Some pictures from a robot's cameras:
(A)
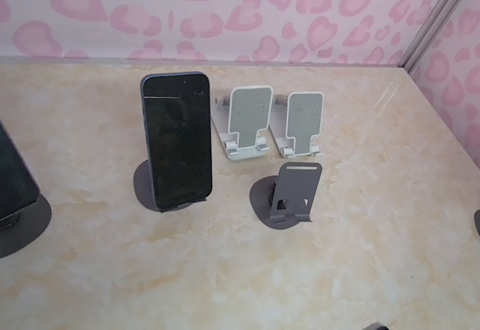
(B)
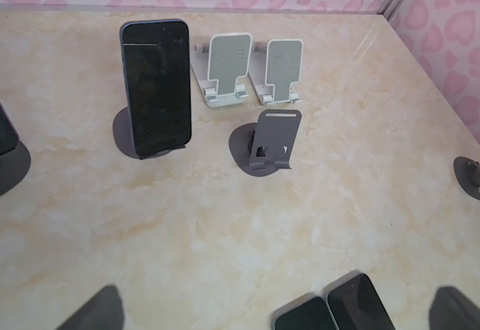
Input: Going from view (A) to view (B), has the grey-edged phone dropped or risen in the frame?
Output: Risen.
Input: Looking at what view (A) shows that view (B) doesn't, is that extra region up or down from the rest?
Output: Up.
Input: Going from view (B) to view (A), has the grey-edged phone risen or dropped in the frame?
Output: Dropped.
